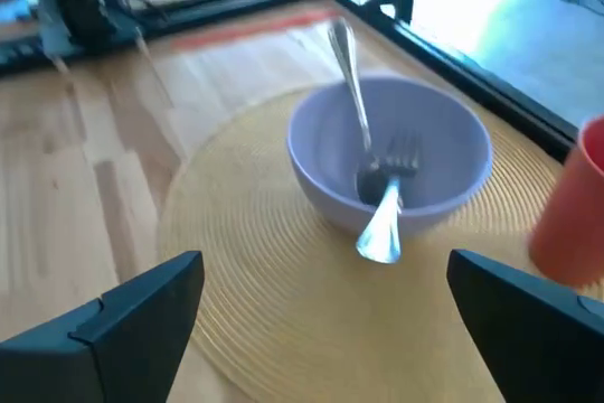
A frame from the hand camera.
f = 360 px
Determine the axial distance between the fingertips and the silver fork.
[A] 105 mm
[B] 212 mm
B
If the hand keeps moving straight where it points, how far until the fingertips are level with the pale lavender bowl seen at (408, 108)?
[A] 141 mm
[B] 223 mm
B
Does the end effector need a leftward or rightward shift to align with the pale lavender bowl?
[A] left
[B] right
B
How far left or right of the fingertips is the silver fork?
[A] left by 81 mm
[B] right by 81 mm
B
